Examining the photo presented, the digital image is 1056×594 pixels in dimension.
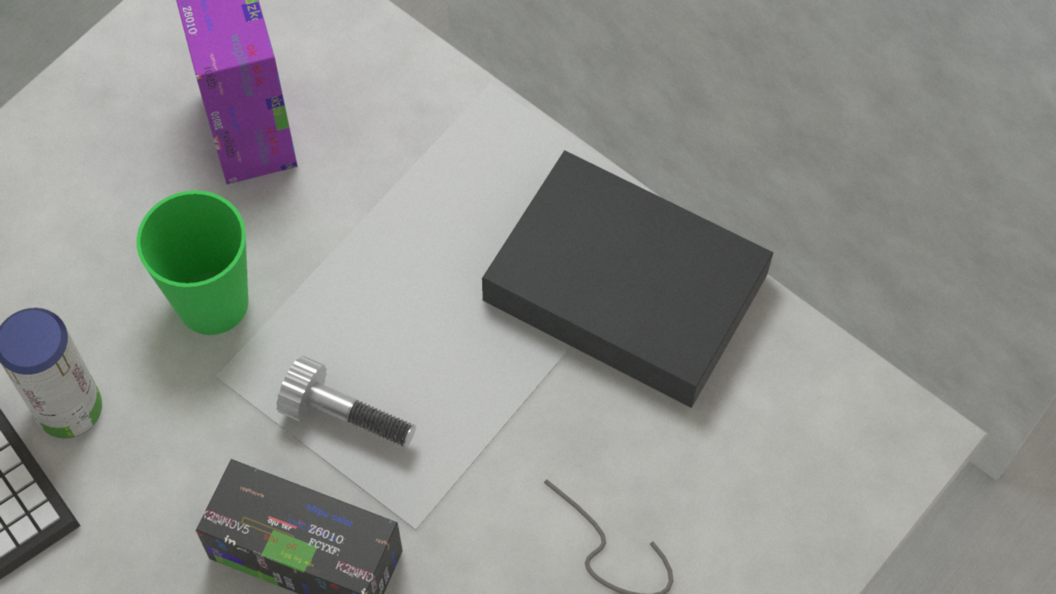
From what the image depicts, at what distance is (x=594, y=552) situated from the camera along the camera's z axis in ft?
4.618

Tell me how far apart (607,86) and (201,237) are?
0.730 m

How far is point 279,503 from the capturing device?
1354mm

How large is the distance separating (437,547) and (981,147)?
0.635 metres

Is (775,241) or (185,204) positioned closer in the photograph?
(185,204)

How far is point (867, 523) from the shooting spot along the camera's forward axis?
4.669ft

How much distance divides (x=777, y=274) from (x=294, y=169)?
2.480 ft

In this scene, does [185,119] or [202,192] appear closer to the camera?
[202,192]

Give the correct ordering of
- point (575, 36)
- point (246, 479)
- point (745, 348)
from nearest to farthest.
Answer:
point (246, 479) < point (745, 348) < point (575, 36)

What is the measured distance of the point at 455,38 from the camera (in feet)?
7.404

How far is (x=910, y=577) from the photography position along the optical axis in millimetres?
2081

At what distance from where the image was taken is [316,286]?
59.28 inches

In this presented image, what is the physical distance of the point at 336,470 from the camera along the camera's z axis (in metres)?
1.439

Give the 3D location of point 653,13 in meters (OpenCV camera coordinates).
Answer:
(0.128, -0.290, 1.894)

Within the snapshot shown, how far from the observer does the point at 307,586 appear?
1365 mm

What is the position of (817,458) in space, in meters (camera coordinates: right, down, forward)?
(0.226, 0.126, 1.446)

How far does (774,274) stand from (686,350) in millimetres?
720
